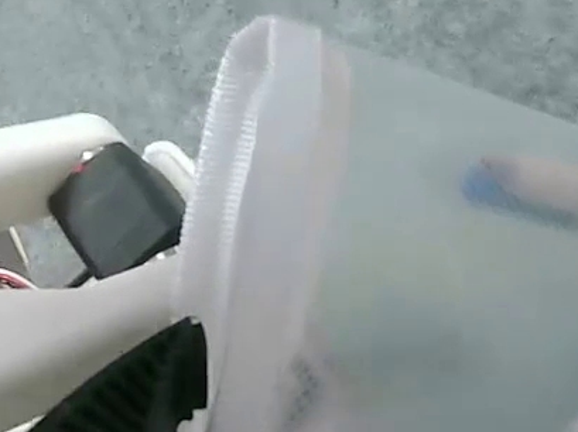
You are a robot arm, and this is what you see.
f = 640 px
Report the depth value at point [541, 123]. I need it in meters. 0.25 m
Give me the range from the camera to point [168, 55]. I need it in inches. 12 in
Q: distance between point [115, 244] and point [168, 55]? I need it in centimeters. 17 cm
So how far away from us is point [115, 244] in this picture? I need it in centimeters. 16 cm
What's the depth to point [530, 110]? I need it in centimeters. 25 cm
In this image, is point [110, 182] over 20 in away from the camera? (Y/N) N
